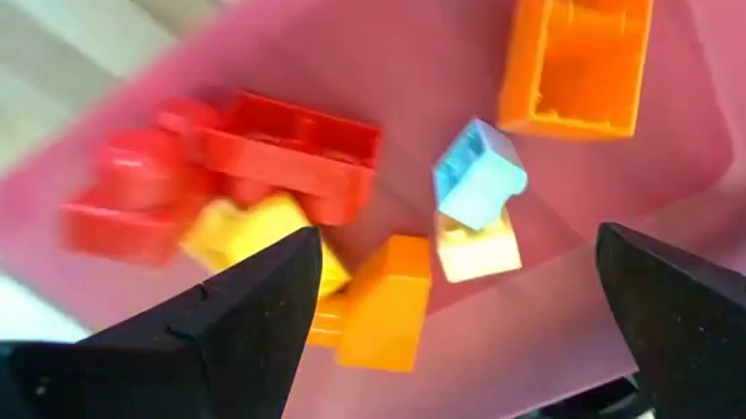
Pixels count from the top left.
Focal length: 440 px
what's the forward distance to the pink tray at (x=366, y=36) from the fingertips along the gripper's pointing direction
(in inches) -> 3.4
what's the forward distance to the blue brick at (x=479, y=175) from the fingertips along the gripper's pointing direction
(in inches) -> 2.3
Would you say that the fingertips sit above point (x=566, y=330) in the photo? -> yes
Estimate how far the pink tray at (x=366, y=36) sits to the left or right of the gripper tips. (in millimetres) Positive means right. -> -35
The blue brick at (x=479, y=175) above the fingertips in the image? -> yes
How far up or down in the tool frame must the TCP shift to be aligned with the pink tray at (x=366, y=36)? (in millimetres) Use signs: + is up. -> 46
